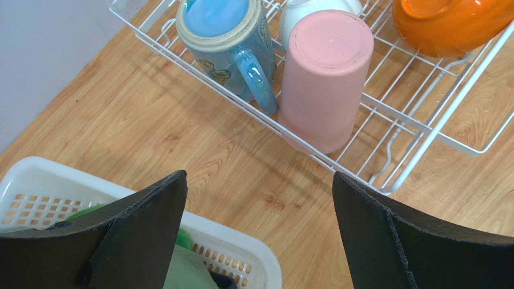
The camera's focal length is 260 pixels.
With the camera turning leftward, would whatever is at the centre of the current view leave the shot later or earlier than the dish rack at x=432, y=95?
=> Later.
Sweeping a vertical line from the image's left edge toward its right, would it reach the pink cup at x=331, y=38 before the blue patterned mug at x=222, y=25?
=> No.
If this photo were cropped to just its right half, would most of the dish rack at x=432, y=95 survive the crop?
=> Yes.
